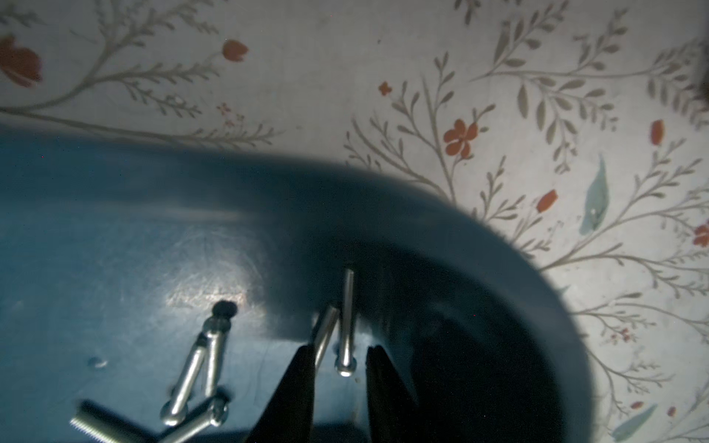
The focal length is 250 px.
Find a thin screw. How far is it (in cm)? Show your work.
Pixel: (345, 365)
Opposite edges: (346, 268), (346, 376)
Apparent size = 376 - 268 = 108 px
Physical size: about 4.4 cm
Distance from the camera = focal length * physical size / apparent size = 250 * 4.4 / 108 = 10.2 cm
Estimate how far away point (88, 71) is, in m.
0.07
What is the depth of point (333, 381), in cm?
10.8
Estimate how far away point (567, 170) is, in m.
0.10
